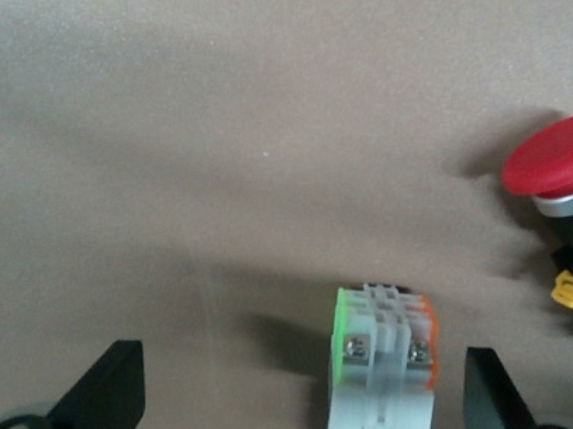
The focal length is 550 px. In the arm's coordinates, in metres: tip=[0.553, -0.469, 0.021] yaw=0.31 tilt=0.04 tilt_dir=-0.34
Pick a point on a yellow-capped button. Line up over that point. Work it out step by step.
Yellow-capped button: at (570, 291)
Going straight down, the gripper lands at: (308, 339)
Gap right in the picture ≈ 0.082 m
Gap up in the picture ≈ 0.024 m
Picture right, in the arm's axes = (cos(yaw), sin(yaw)) = (cos(0.31), sin(0.31)) = (0.952, 0.305)
Picture up, in the arm's axes = (-sin(yaw), cos(yaw)) = (-0.305, 0.952)
Move = gap right × picture right + gap up × picture up = 0.082 × (0.952, 0.305) + 0.024 × (-0.305, 0.952) = (0.071, 0.048) m
Target = tip + move = (0.553, -0.469) + (0.071, 0.048) = (0.624, -0.421) m
Distance to move = √(0.071² + 0.048²) = 0.086 m
Lined up already (within 0.02 m)? 0.086 ≥ 0.02, so no
